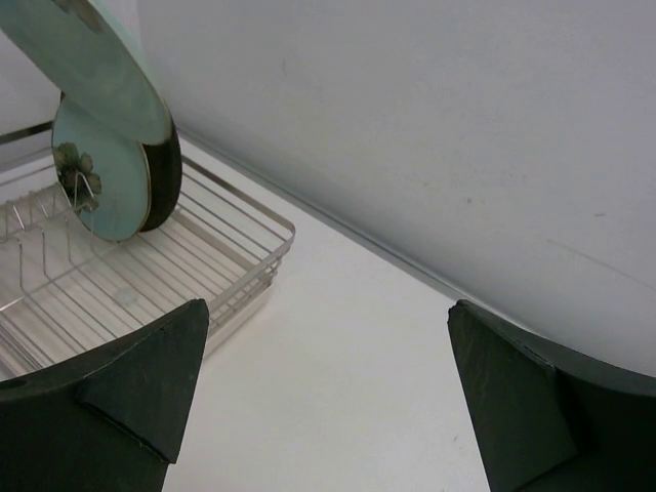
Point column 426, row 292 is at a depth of 67.5 centimeters.
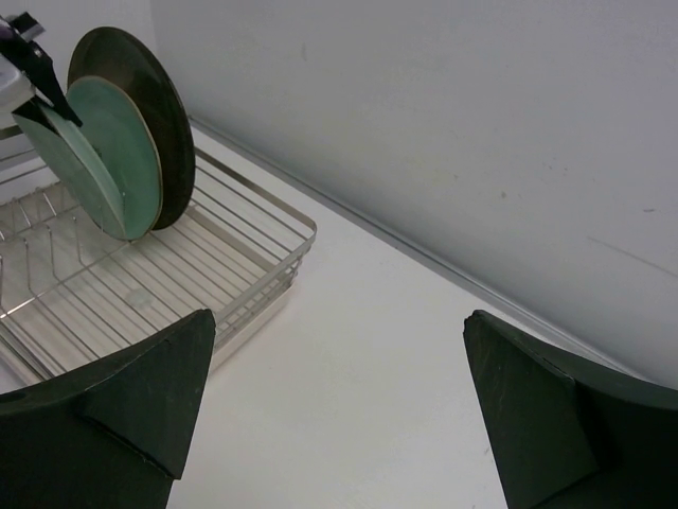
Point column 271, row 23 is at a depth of 69.2 centimeters.
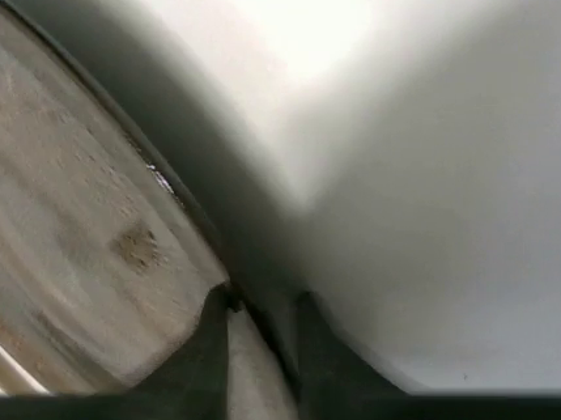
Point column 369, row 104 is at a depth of 10.1 centimeters.
